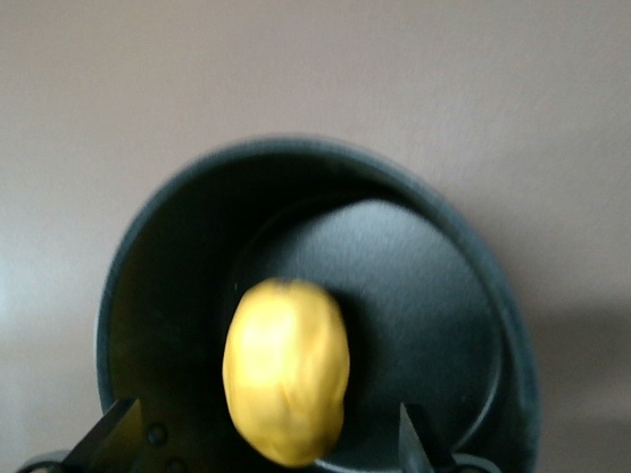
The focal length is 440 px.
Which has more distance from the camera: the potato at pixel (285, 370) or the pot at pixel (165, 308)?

pot

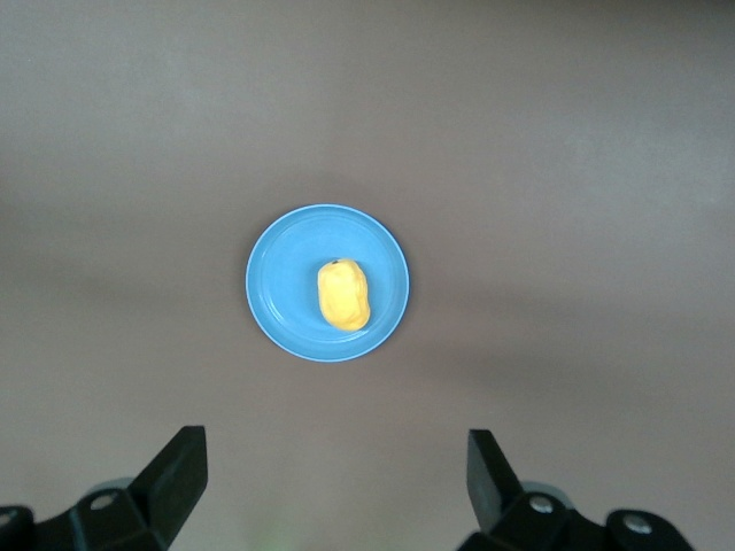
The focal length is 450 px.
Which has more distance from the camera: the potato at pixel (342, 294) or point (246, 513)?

point (246, 513)

